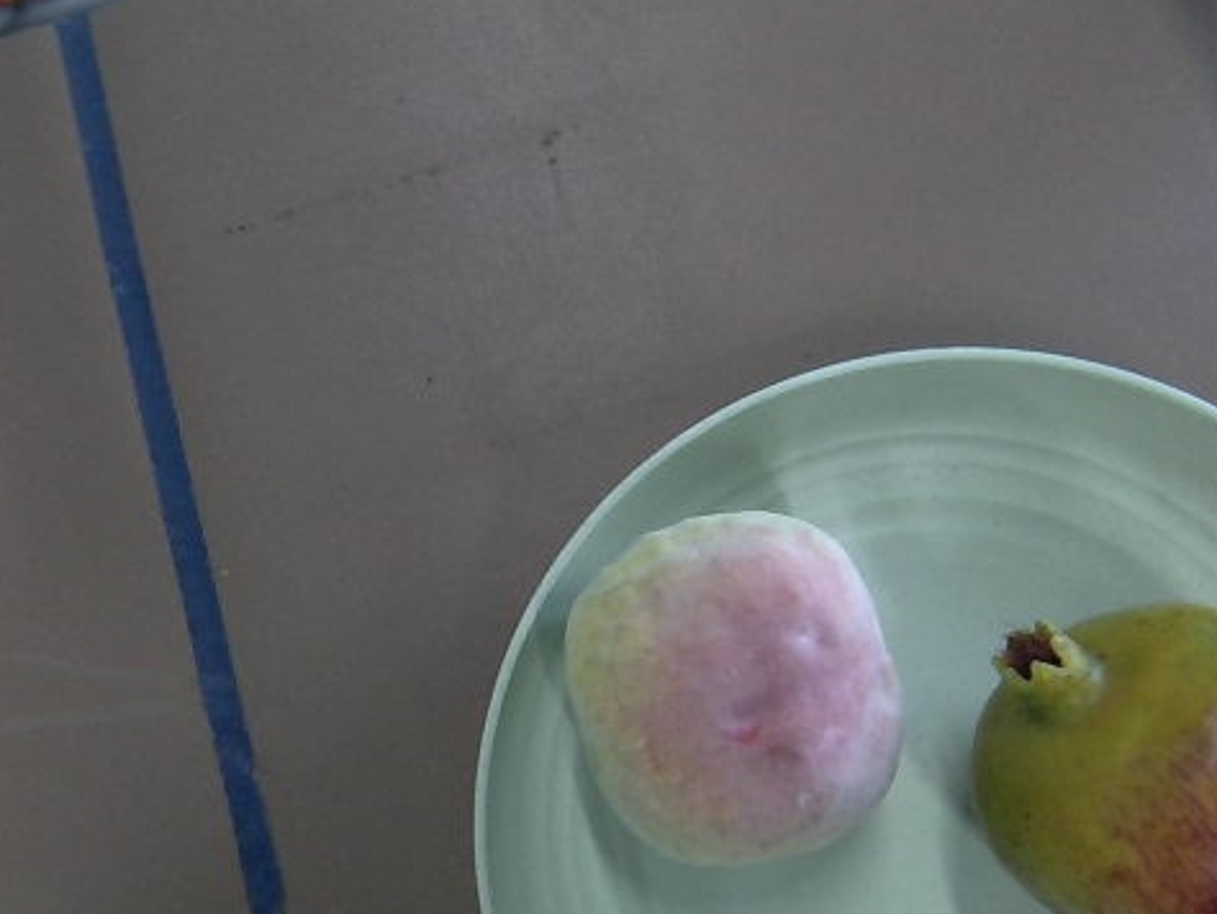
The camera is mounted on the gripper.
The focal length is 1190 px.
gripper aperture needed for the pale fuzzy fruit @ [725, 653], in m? 0.065
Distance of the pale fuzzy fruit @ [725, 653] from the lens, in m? 0.237
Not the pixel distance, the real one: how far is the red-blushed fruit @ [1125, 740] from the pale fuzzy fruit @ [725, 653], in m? 0.077
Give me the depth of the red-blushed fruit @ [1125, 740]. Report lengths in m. 0.228
